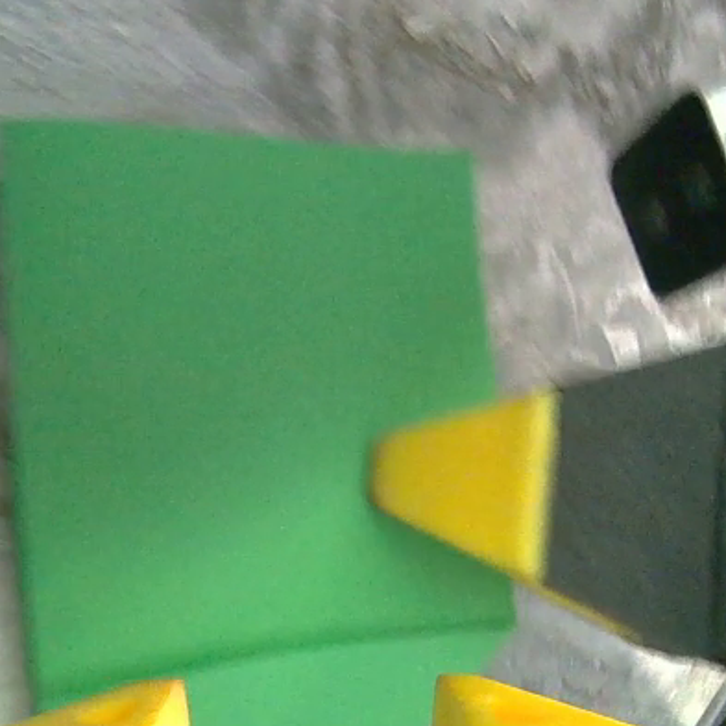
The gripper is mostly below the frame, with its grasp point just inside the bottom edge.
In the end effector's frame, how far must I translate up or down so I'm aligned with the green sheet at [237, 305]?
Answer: up: 34mm
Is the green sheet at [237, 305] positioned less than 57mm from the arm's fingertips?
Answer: no
